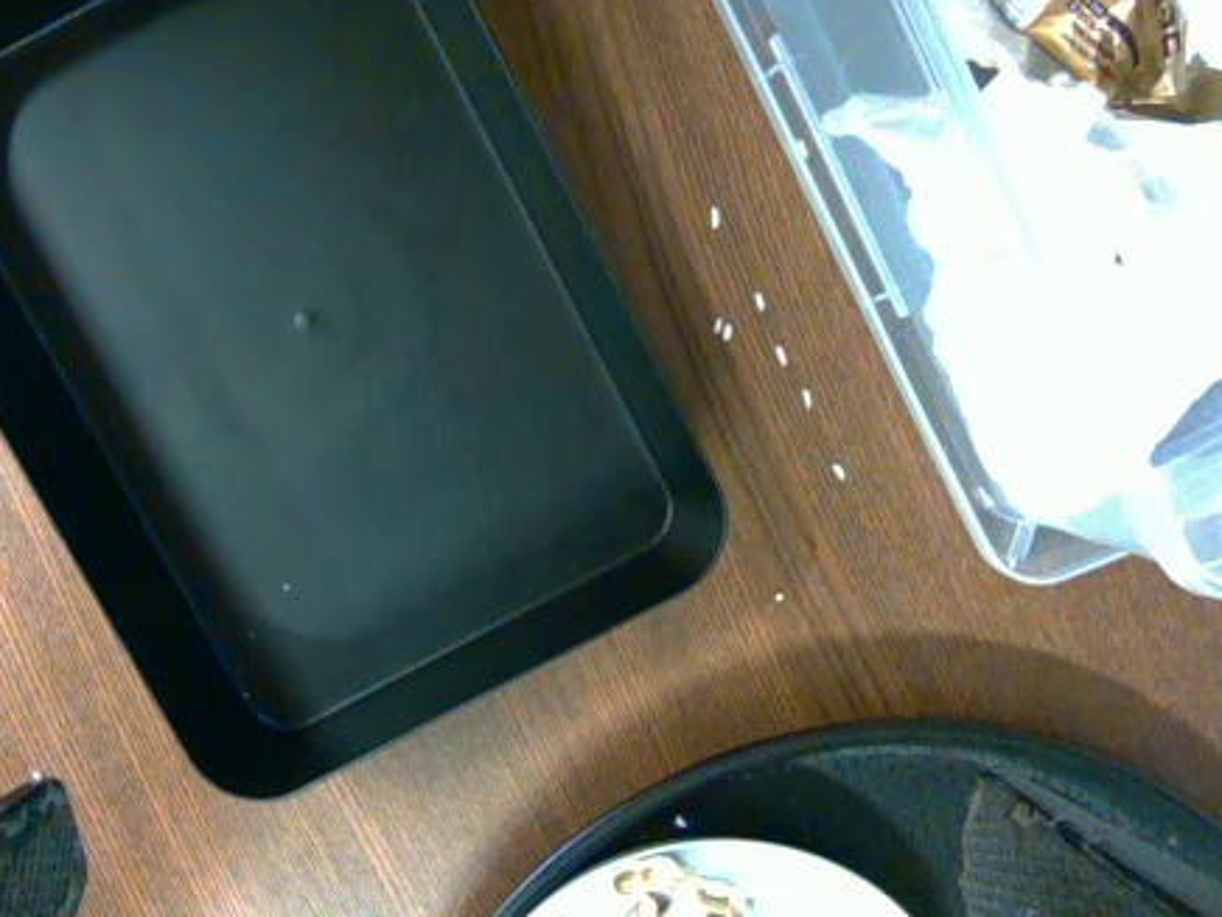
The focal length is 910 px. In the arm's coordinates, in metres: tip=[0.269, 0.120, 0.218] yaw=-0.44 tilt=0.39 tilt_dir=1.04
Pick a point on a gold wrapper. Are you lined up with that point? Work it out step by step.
Gold wrapper: pixel (1102, 43)
Spot straight below the gripper: (501, 557)
Gap right in the picture ≈ 0.190 m
Gap up in the picture ≈ 0.171 m
Picture right, in the arm's axes = (cos(yaw), sin(yaw)) = (cos(-0.44), sin(-0.44)) = (0.905, -0.426)
Picture up, in the arm's axes = (-sin(yaw), cos(yaw)) = (0.426, 0.905)
Move = gap right × picture right + gap up × picture up = 0.190 × (0.905, -0.426) + 0.171 × (0.426, 0.905) = (0.245, 0.074) m
New position = tip + move = (0.269, 0.120) + (0.245, 0.074) = (0.514, 0.194) m
Distance to move = √(0.245² + 0.074²) = 0.256 m
Lined up (within 0.02 m)? 0.256 ≥ 0.02, so no
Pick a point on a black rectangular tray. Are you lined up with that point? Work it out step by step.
Black rectangular tray: pixel (220, 197)
Spot straight below the gripper: (501, 557)
Gap right in the picture ≈ -0.097 m
Gap up in the picture ≈ 0.122 m
Picture right, in the arm's axes = (cos(yaw), sin(yaw)) = (cos(-0.44), sin(-0.44)) = (0.905, -0.426)
Picture up, in the arm's axes = (-sin(yaw), cos(yaw)) = (0.426, 0.905)
Move = gap right × picture right + gap up × picture up = -0.097 × (0.905, -0.426) + 0.122 × (0.426, 0.905) = (-0.036, 0.152) m
New position = tip + move = (0.269, 0.120) + (-0.036, 0.152) = (0.233, 0.272) m
Distance to move = √((-0.036)² + 0.152²) = 0.156 m
Lined up (within 0.02 m)? 0.156 ≥ 0.02, so no
